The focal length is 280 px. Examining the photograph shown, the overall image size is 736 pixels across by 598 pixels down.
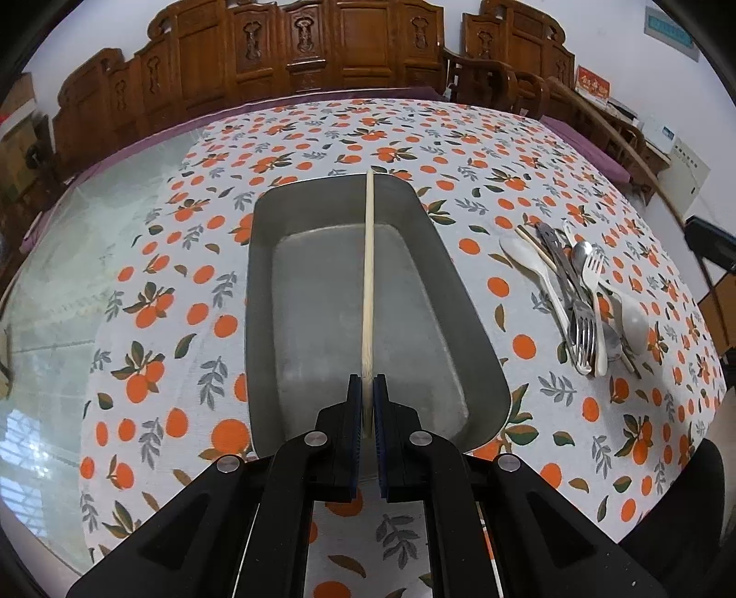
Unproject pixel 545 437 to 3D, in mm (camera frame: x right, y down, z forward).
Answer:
(124, 87, 155)

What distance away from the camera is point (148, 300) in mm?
207

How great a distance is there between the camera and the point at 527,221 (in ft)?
0.902

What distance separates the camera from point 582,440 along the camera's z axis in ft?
0.492

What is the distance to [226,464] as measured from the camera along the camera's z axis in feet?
0.206

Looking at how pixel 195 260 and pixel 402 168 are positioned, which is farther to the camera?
pixel 402 168

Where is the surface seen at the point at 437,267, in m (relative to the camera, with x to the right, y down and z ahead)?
(0.048, -0.031, 0.186)

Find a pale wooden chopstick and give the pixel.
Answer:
(369,275)

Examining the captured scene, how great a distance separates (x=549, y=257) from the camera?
243 mm

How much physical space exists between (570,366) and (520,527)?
0.193 meters

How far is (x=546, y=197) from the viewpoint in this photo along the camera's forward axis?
0.309 metres

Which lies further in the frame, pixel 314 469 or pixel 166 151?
pixel 166 151

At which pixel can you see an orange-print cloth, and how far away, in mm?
(193,294), 211 mm

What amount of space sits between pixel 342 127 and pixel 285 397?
422 mm

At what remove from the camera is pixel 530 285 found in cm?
22.4

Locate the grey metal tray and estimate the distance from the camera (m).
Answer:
[465,303], 0.155 m

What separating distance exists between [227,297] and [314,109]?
46.7 cm

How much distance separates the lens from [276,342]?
0.618 ft

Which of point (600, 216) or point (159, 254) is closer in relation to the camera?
point (159, 254)
